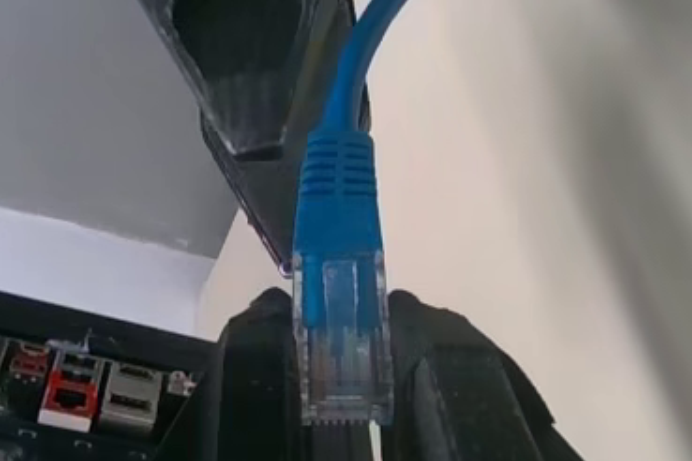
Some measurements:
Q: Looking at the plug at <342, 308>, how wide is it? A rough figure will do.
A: 0.01 metres
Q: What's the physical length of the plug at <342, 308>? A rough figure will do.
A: 0.04 metres
